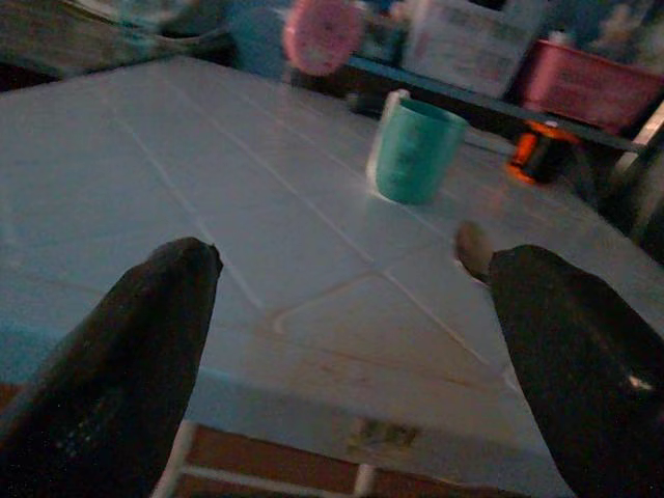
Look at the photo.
Farther one, the surface at 482,348 or the surface at 131,383? the surface at 482,348
Camera-to-surface at 142,139 range? about 40.1 cm
nearer the camera? the surface at 418,337 or the surface at 565,210 the surface at 418,337
Distance from camera: which is greater, the surface at 247,350 or the surface at 245,31? the surface at 245,31
Please estimate how far the surface at 245,31 lies from the surface at 482,348. about 97.2 cm
